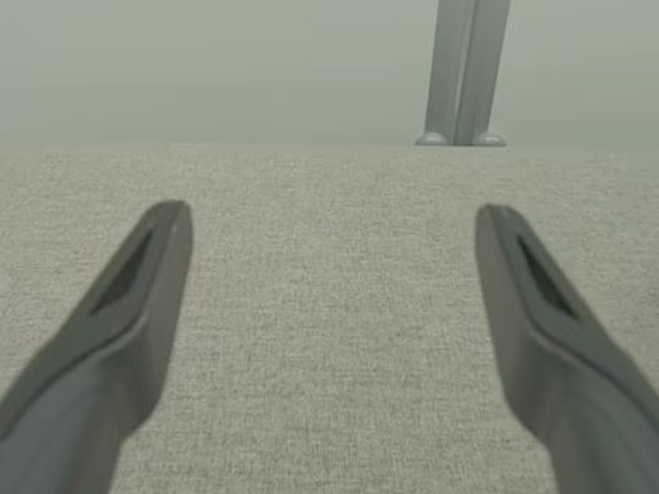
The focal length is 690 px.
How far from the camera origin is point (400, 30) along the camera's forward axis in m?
0.73

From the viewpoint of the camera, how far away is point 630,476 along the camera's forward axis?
69 millimetres

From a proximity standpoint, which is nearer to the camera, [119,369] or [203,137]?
[119,369]

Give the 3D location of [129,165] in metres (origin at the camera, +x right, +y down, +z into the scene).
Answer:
(-0.127, -0.052, 0.433)

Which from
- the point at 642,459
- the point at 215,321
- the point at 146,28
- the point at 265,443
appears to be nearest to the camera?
the point at 642,459

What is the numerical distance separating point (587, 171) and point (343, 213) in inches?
6.77

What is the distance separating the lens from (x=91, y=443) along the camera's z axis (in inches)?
2.79

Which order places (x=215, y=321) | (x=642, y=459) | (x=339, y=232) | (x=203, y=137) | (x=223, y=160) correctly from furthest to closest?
(x=203, y=137)
(x=223, y=160)
(x=339, y=232)
(x=215, y=321)
(x=642, y=459)

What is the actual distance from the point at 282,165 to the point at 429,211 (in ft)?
0.33

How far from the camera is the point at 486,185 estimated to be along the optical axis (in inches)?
16.70

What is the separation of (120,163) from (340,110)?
1.280 feet

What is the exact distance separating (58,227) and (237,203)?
9.8 cm

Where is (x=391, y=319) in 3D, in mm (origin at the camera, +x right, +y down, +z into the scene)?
(27, 31, 309)

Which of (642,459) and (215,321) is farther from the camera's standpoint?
(215,321)

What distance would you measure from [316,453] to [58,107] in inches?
25.04

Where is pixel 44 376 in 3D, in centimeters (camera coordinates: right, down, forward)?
(-3.0, 1.4, 7.3)

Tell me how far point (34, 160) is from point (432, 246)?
26.4 centimetres

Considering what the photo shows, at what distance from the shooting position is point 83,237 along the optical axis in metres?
0.36

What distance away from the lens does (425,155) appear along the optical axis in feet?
1.51

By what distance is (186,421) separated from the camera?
26.1 centimetres

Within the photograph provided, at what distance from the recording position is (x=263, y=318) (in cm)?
30.7

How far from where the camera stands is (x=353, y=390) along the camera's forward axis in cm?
27.5
